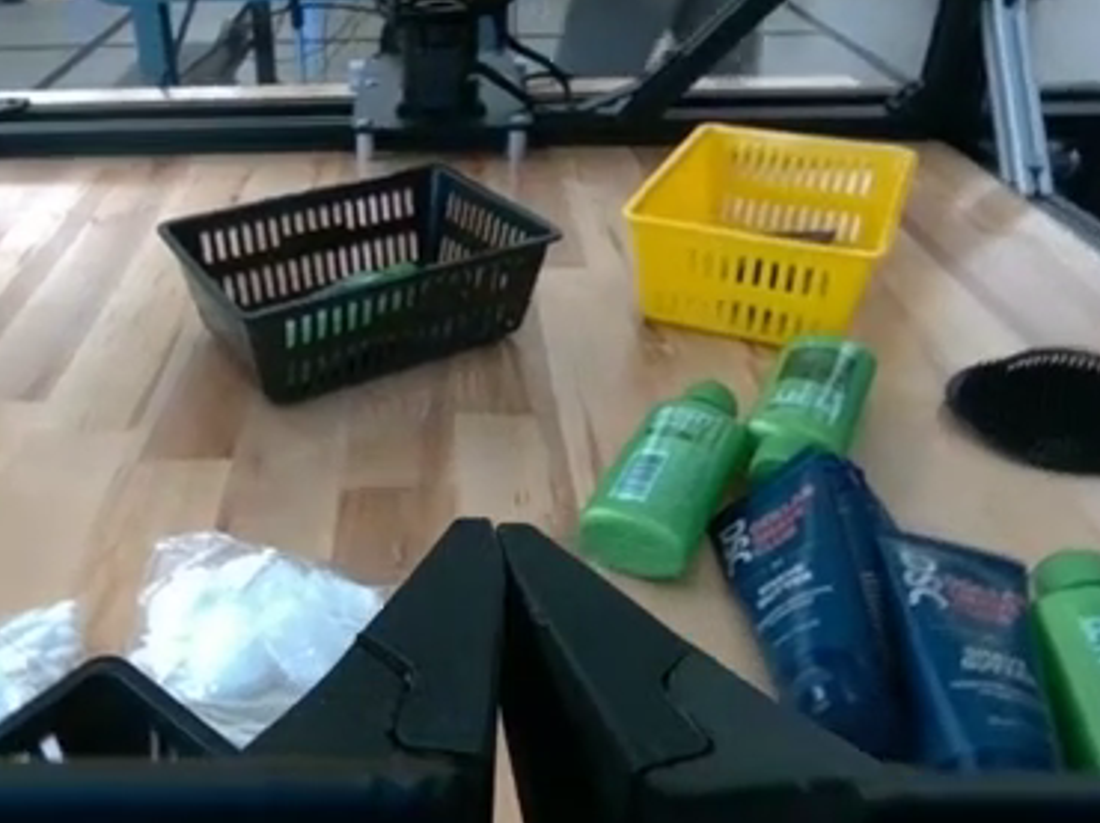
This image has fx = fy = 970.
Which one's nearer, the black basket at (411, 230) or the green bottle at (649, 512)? The green bottle
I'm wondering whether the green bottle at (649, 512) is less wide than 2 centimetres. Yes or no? No
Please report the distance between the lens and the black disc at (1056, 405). Approximately 39.0 centimetres
